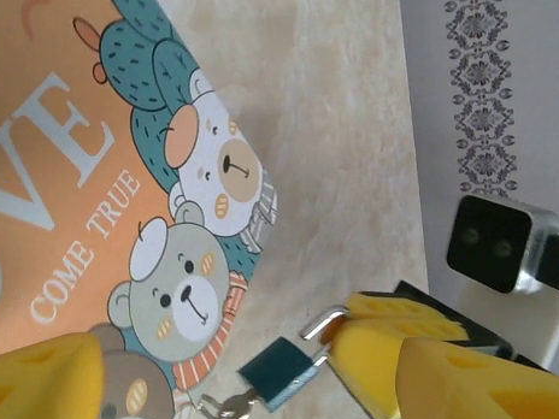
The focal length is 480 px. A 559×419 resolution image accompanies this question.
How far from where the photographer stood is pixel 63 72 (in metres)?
0.112

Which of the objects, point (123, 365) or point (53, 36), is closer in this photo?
point (53, 36)

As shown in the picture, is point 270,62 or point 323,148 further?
point 323,148

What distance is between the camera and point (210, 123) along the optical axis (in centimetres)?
16.0

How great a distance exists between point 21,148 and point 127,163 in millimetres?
31

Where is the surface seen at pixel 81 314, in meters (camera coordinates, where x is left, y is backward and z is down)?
(0.050, -0.118, 0.027)

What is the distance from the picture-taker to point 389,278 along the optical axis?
1.748 ft

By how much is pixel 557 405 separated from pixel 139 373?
0.337 ft

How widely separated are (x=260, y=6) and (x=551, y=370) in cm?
64.0

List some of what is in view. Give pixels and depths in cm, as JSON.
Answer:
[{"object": "tiny teal padlock", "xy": [280, 371], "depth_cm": 18.7}]

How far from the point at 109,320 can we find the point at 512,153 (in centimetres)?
61.6

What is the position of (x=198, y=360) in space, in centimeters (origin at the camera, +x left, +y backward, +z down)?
(2.7, -15.6, 4.9)

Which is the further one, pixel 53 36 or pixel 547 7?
pixel 547 7

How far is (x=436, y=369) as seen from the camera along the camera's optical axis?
8.0 cm

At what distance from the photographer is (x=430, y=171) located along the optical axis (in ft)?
2.232

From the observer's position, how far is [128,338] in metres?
0.131

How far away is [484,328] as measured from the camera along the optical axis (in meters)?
0.224

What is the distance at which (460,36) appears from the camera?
24.08 inches
